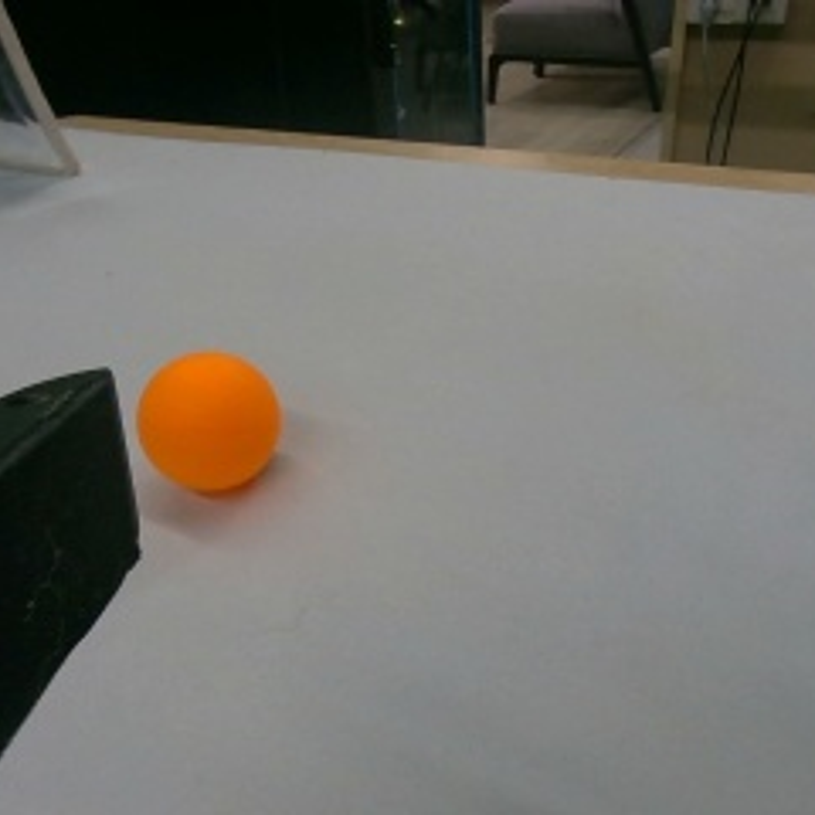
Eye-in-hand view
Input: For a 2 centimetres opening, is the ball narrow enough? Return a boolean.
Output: False
